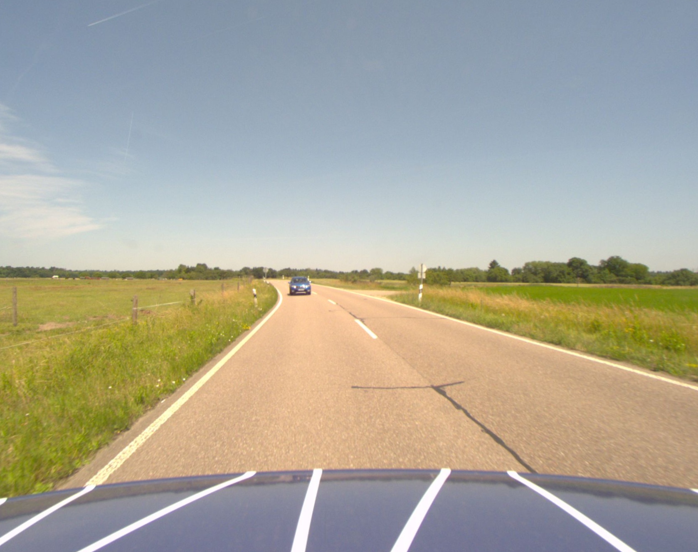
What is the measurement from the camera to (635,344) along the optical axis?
26.6 feet

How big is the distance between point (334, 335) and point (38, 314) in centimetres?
1773

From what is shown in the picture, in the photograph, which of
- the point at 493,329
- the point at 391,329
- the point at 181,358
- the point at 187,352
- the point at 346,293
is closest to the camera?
the point at 181,358

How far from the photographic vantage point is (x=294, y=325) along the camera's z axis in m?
12.9

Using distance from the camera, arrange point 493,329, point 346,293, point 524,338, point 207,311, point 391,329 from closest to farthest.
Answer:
point 524,338
point 493,329
point 391,329
point 207,311
point 346,293

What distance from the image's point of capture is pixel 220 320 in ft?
40.0

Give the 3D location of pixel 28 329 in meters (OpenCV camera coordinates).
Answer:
(-12.15, 2.02, 13.29)

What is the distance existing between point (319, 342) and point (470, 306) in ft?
28.5

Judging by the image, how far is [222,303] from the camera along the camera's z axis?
1789cm

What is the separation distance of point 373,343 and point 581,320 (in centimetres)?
591

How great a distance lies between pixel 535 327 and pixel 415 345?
12.8ft

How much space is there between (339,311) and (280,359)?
9685 millimetres

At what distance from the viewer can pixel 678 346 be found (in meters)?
7.79

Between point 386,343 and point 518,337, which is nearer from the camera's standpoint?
point 386,343

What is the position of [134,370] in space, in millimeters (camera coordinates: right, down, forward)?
(-3966, 1725, 6632)

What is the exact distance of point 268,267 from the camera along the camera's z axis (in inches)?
1679

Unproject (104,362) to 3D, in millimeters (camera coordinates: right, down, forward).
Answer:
(-4672, 1631, 6807)

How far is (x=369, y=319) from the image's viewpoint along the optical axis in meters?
14.3

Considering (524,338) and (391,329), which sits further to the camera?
(391,329)

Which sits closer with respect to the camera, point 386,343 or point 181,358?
point 181,358

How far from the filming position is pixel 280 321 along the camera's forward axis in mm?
13901

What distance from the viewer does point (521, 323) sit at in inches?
501

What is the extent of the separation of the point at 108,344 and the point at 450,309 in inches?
483
